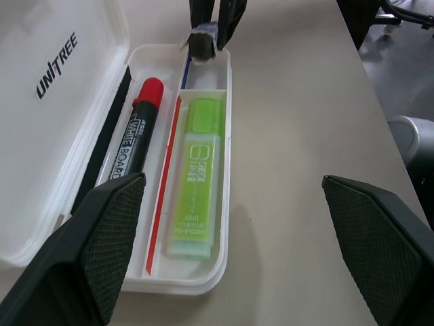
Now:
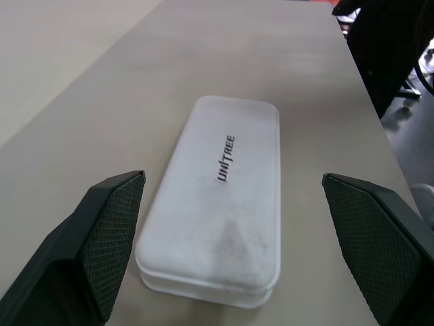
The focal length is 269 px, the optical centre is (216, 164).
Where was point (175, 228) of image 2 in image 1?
hidden
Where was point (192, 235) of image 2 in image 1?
hidden
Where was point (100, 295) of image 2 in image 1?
on the gripper
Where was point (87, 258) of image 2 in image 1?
on the gripper
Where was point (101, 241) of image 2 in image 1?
on the gripper
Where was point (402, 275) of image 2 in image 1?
on the gripper
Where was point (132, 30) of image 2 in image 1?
out of view
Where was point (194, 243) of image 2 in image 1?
hidden
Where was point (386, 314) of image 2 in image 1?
on the gripper
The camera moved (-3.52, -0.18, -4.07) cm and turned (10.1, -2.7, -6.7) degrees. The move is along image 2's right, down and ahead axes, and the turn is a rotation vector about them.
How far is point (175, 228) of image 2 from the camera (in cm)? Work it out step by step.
Match in image 1: hidden, so can't triangulate
Estimated depth ≈ 16.5 cm
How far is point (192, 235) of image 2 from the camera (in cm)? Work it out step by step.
Match in image 1: hidden, so can't triangulate
Estimated depth ≈ 16.3 cm
